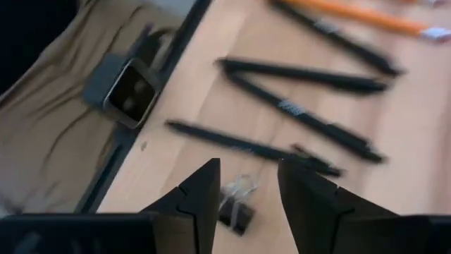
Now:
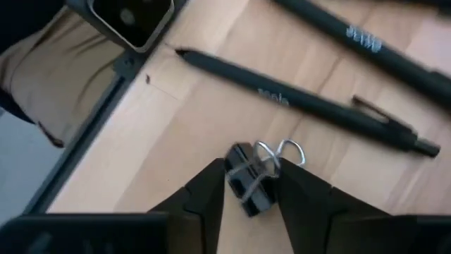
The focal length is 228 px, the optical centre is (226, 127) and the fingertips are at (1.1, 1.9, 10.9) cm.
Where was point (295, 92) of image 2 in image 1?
[256, 145]
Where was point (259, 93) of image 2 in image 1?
[232, 147]
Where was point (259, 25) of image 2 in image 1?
[224, 98]
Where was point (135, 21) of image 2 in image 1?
[133, 106]
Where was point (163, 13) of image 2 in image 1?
[152, 98]
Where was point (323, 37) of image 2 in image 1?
[267, 105]
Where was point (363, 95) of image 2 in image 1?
[299, 143]
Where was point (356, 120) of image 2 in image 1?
[297, 160]
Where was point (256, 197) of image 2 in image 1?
[240, 218]
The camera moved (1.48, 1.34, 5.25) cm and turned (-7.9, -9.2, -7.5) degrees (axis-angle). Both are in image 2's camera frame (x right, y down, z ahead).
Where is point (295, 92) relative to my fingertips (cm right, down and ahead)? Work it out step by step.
Same point in image 1: (256, 145)
Lens distortion: small
With the camera's turn undone = (256, 145) rotated by (7.9, 9.2, 7.5) degrees = (294, 120)
Parallax in y = 120 − 92 = 28 px
Pixels from centre = 120 − 127 = -7 px
Depth = (focal length × move down − pixels from centre × move ahead) ÷ parallax = (228 × 1.34 − (-7) × 5.25) ÷ 28 = (305.52 − (-36.75)) ÷ 28 = 342.27 ÷ 28 = 12.2 cm
Right of the camera = (x − centre x) × depth ÷ focal length = (295 − 226) × 12.2 ÷ 228 = 3.7 cm
Down from the camera = (y − centre y) × depth ÷ focal length = (92 − 127) × 12.2 ÷ 228 = -1.9 cm
From the fingertips = (right, down, depth) − fingertips = (3.7, -1.9, 12.2) − (1.1, 1.9, 10.9) = (2.6, -3.8, 1.3) cm
If I closed now, would that point be between the fingertips? no
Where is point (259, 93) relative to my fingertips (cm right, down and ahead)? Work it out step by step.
Same point in image 1: (232, 147)
Lens distortion: small
With the camera's turn undone = (232, 147) rotated by (7.9, 9.2, 7.5) degrees = (268, 119)
Parallax in y = 119 − 93 = 26 px
Pixels from centre = 119 − 127 = -8 px
Depth = (focal length × move down − pixels from centre × move ahead) ÷ parallax = (228 × 1.34 − (-8) × 5.25) ÷ 26 = (305.52 − (-42)) ÷ 26 = 347.52 ÷ 26 = 13.4 cm
Right of the camera = (x − centre x) × depth ÷ focal length = (259 − 226) × 13.4 ÷ 228 = 1.9 cm
Down from the camera = (y − centre y) × depth ÷ focal length = (93 − 127) × 13.4 ÷ 228 = -2.0 cm
From the fingertips = (right, down, depth) − fingertips = (1.9, -2.0, 13.4) − (1.1, 1.9, 10.9) = (0.8, -3.9, 2.5) cm
If I closed now, would that point be between the fingertips? no
